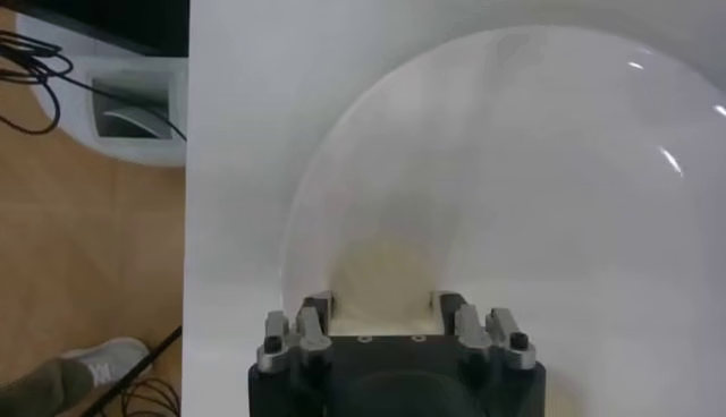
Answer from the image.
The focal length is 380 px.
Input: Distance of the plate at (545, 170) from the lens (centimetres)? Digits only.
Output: 23.9
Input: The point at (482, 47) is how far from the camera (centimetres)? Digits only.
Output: 22.1
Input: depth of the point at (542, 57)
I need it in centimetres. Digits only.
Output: 22.2
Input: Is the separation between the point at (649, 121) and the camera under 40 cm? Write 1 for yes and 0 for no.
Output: 1
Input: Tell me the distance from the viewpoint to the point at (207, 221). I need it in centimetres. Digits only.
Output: 26.0
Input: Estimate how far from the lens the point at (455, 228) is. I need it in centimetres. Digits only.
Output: 24.7
